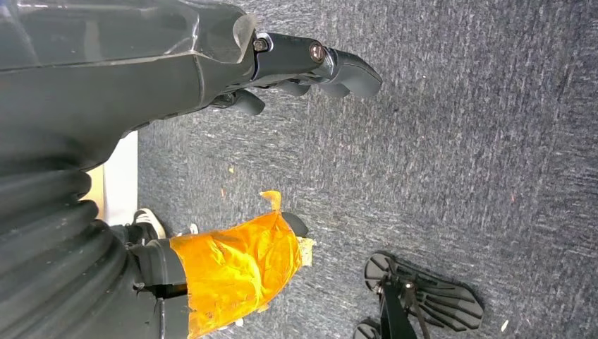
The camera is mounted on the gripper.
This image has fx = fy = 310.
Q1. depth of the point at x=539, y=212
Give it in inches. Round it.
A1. 20 in

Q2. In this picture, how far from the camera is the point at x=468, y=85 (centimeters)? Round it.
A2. 54 cm

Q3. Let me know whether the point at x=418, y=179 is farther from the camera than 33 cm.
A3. yes

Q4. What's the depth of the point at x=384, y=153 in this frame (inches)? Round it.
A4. 26 in

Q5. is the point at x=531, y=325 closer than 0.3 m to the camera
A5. no

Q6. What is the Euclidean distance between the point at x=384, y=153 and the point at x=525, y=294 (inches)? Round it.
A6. 14 in

